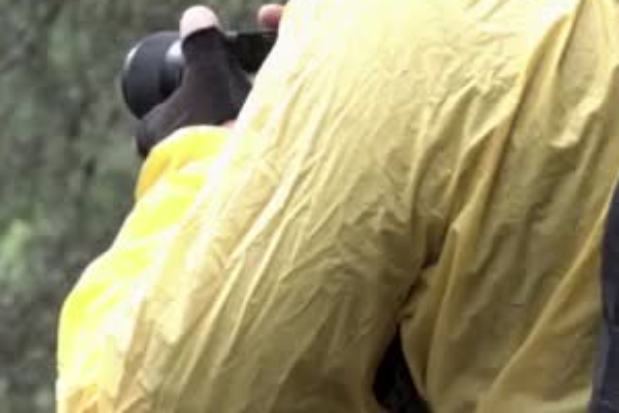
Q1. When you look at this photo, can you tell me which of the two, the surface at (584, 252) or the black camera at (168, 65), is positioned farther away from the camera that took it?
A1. black camera at (168, 65)

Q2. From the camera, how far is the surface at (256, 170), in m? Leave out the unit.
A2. 2.19

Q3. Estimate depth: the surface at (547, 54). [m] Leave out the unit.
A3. 2.16

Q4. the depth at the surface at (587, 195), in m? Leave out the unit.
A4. 2.16

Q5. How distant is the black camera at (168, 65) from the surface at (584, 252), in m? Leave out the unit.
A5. 0.57

